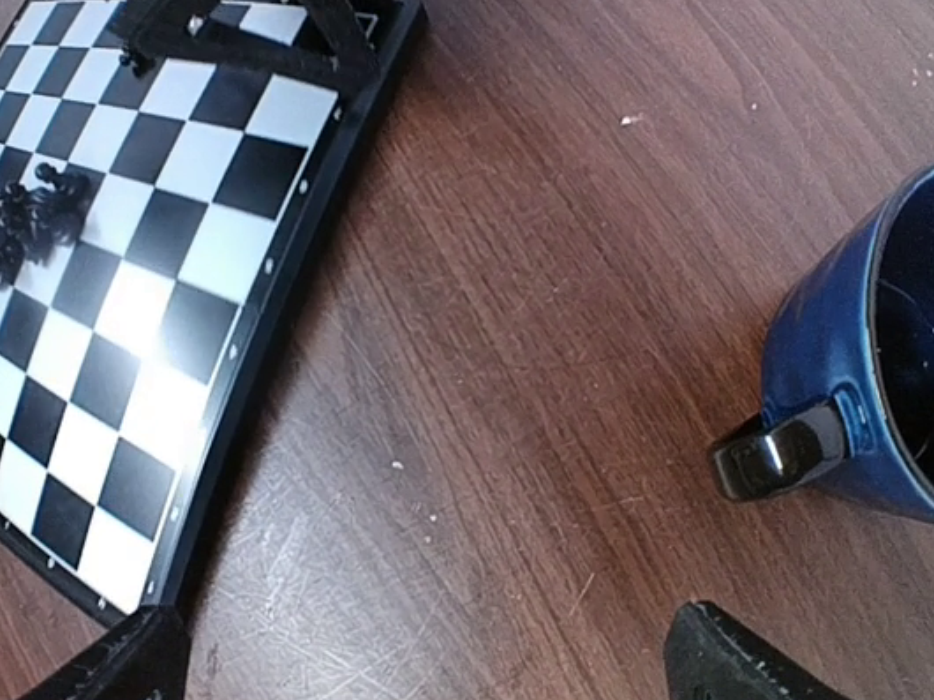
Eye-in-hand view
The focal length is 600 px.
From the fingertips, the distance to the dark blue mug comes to 4.0 inches.
